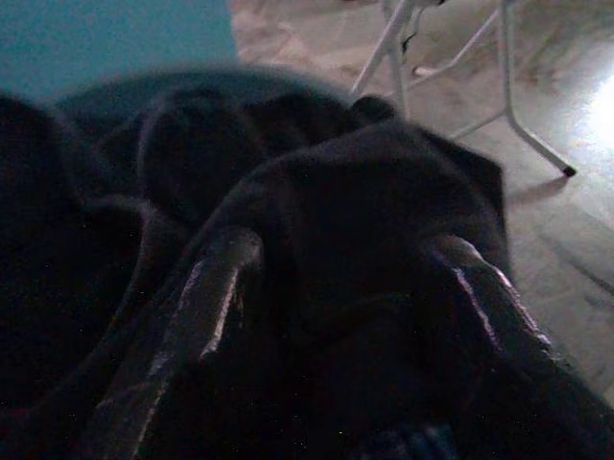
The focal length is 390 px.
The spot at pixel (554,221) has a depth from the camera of 35.9 in.
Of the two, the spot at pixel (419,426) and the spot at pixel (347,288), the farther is the spot at pixel (347,288).
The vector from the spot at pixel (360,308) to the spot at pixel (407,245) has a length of 1.0 in.
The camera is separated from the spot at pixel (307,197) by 4.4 in.
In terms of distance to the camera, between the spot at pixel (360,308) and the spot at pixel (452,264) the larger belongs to the spot at pixel (360,308).
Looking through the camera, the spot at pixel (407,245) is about 4.5 in away.
